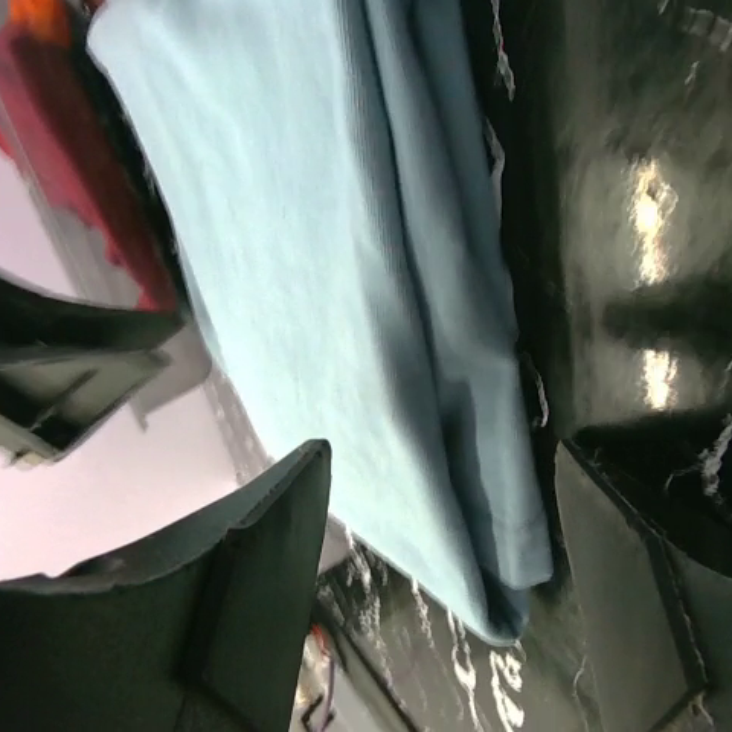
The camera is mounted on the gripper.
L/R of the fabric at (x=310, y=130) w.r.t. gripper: Left.
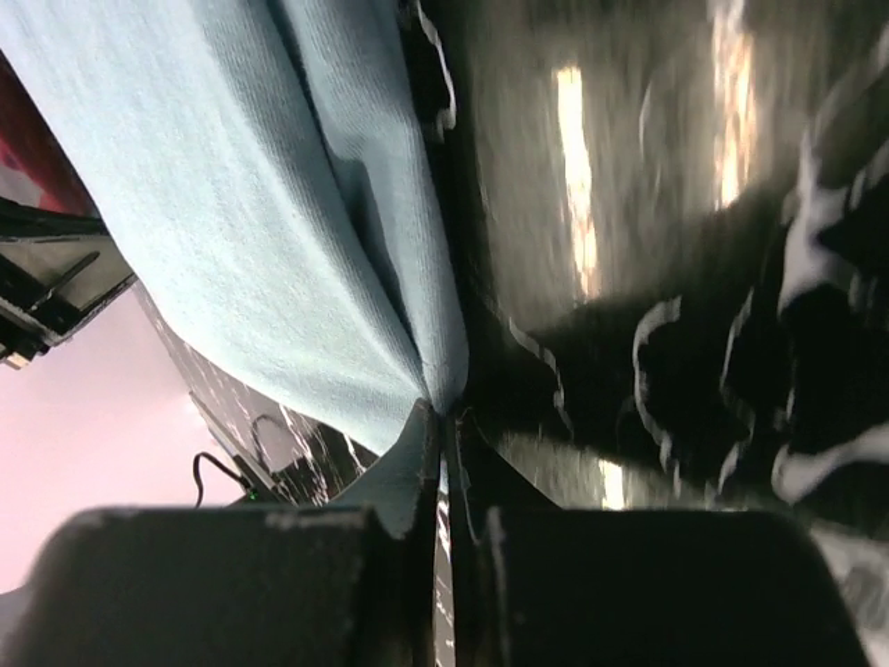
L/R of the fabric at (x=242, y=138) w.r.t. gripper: Left.
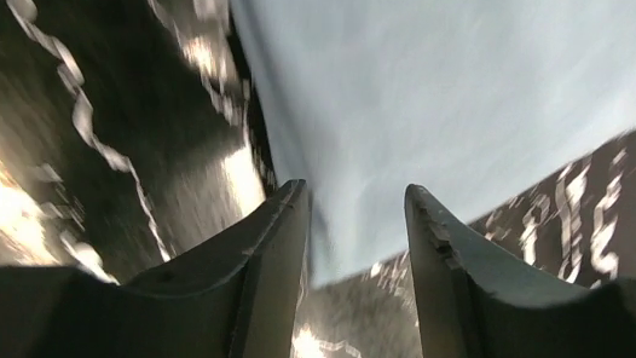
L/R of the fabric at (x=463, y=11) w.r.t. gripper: Right.
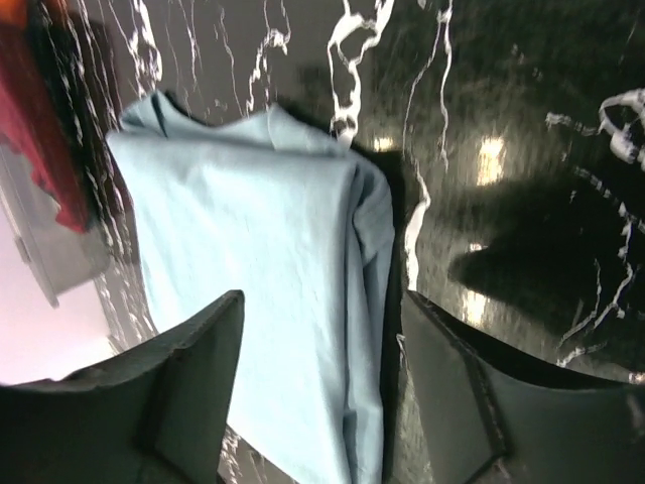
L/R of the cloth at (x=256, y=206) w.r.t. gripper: Left.
